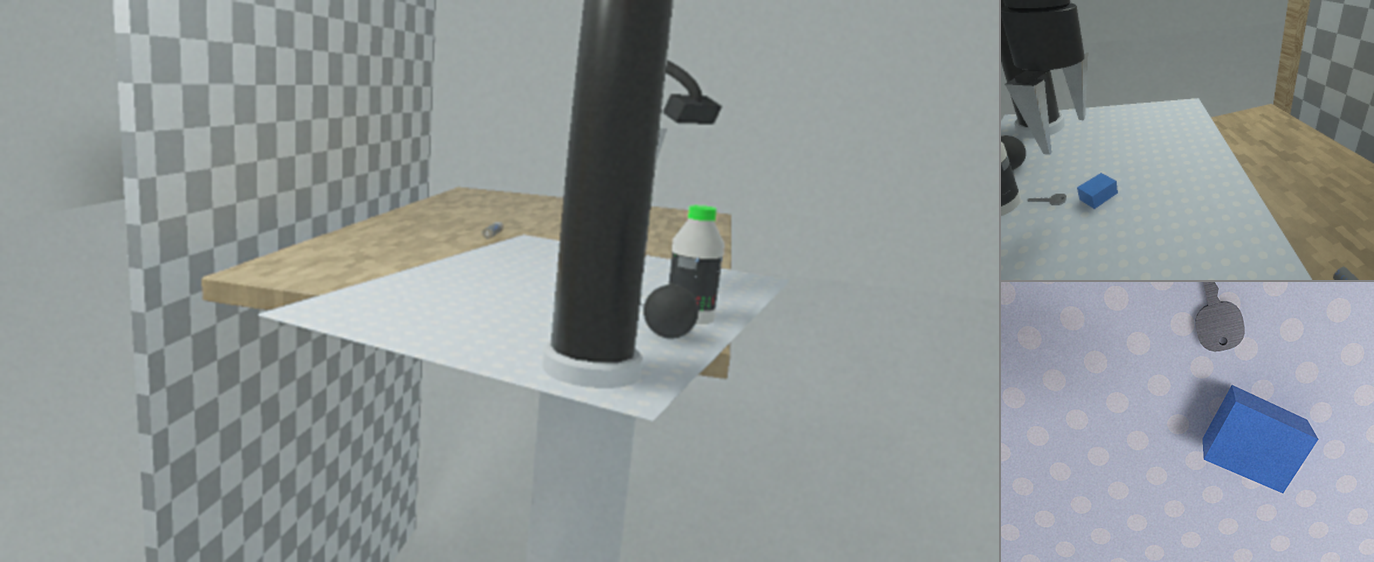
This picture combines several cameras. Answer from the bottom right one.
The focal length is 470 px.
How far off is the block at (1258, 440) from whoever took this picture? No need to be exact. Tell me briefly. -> About 22 cm from the camera.
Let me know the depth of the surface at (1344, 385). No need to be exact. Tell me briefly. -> About 23 cm.
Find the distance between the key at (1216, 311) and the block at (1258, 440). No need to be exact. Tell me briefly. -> Approximately 6 cm.
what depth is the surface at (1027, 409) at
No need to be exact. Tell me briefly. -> Approximately 24 cm.
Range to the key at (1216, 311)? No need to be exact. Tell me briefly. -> Roughly 21 cm.
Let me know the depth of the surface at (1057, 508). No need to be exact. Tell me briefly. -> Around 26 cm.
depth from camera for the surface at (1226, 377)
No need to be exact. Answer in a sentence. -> The camera is 23 cm from the surface at (1226, 377).
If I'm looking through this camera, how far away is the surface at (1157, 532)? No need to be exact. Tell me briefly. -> About 27 cm.
